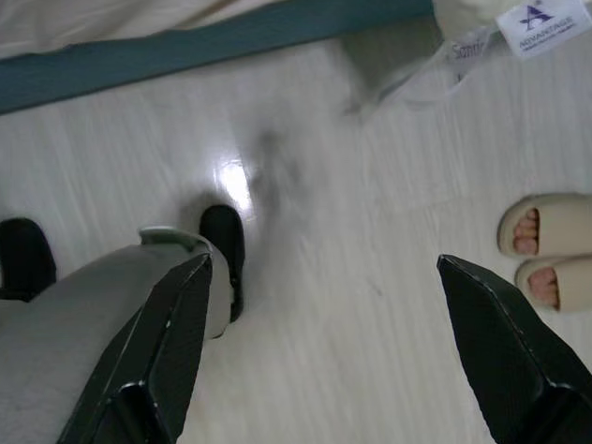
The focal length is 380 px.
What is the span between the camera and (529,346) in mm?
73

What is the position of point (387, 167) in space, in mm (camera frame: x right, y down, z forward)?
(150, -90, 623)

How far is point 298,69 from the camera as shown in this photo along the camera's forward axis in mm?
593

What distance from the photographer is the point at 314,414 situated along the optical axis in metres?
0.67

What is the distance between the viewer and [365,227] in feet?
2.11

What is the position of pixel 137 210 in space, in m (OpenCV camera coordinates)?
(-0.249, -0.018, 0.591)

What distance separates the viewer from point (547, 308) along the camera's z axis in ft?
2.20

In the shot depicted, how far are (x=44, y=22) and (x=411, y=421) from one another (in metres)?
0.78

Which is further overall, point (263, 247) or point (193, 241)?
point (263, 247)

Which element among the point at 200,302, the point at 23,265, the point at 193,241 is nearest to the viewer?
the point at 200,302

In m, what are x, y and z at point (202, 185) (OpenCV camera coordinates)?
(-0.148, -0.059, 0.600)

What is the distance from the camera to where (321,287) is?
2.125 feet

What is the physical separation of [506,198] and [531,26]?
18.99 inches

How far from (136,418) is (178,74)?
0.59 m

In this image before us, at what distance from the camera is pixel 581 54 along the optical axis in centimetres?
64.0

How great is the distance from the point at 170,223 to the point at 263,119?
0.727ft

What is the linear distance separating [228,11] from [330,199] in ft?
1.20

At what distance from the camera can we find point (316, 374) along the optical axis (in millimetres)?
667

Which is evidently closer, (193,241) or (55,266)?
(193,241)

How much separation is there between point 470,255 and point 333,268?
247 mm

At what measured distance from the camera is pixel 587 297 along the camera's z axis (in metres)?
0.62

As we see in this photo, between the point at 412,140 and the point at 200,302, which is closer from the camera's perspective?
the point at 200,302

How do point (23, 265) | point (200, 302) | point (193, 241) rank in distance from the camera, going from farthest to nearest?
point (23, 265)
point (193, 241)
point (200, 302)
